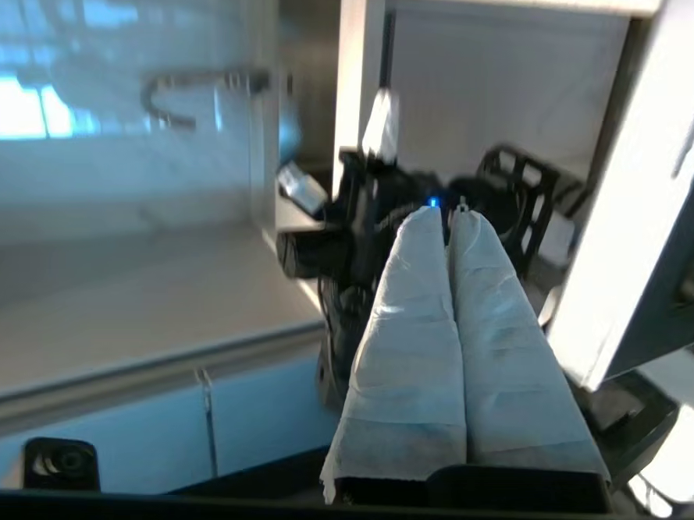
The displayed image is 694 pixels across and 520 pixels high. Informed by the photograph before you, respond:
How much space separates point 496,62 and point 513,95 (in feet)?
0.28

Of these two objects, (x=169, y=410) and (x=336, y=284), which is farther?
(x=169, y=410)

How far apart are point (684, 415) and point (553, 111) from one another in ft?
3.18

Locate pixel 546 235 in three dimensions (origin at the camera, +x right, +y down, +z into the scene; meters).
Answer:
(0.247, -0.030, 0.600)

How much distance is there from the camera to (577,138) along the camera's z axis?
1153 mm

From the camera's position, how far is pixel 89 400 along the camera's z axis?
0.99 metres

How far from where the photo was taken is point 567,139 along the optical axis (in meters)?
1.14

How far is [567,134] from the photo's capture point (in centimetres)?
113.4

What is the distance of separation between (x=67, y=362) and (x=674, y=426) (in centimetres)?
108.2

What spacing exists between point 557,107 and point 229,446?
1.05 m

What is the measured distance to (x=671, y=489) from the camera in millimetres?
274

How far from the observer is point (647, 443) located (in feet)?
0.85

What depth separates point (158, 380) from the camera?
1042 mm

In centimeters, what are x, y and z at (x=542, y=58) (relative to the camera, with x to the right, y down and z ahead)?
(41.1, -42.3, 101.2)

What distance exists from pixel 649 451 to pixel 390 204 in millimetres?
341

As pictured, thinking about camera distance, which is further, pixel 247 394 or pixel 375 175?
pixel 247 394

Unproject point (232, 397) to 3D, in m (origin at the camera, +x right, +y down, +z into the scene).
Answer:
(-0.236, 0.287, 1.072)

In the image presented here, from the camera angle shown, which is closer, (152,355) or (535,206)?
(535,206)

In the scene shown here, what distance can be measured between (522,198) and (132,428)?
2.803ft

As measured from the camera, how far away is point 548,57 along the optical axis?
3.328 ft

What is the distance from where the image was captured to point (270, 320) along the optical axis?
1188 mm
